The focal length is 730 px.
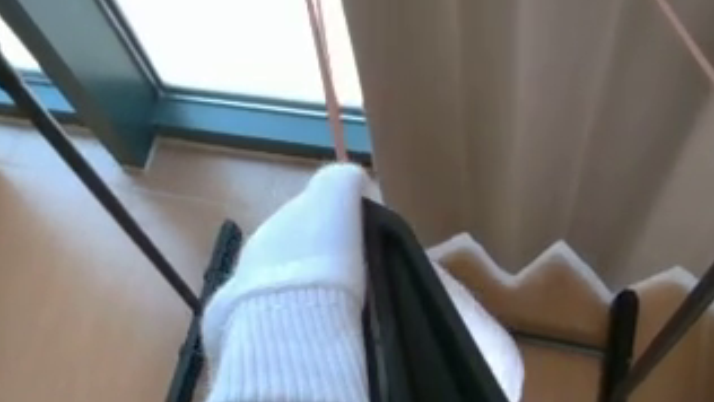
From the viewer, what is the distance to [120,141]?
1.534 meters

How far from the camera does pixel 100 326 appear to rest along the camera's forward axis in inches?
58.00

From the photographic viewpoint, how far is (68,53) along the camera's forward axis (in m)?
1.312

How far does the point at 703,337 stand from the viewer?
1.308 m

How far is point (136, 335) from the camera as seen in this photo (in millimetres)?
1455

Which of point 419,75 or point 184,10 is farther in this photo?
point 184,10

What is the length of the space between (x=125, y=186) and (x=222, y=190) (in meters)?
0.236

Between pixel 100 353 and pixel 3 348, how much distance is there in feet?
0.748

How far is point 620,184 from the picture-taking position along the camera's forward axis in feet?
3.530

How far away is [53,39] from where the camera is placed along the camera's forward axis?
126.3cm

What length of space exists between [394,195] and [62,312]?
78.7 centimetres

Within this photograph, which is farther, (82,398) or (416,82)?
(82,398)

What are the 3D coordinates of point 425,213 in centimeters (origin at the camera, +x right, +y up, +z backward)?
(11.6, -2.4, -127.8)

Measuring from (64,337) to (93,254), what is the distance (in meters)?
0.194

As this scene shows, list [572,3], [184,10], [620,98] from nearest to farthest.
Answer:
[572,3], [620,98], [184,10]

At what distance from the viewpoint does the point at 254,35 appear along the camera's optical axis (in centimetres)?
140.7

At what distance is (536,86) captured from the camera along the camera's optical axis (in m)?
0.880

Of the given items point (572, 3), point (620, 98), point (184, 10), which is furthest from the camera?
point (184, 10)

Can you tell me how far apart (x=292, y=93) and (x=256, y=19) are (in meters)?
0.227

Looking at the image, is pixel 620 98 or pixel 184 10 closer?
pixel 620 98

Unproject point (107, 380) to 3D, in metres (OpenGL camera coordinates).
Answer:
(-0.501, -0.362, -1.416)

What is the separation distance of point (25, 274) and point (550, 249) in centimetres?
110.4

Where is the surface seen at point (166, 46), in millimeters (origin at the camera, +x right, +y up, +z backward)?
(-396, 319, -1517)
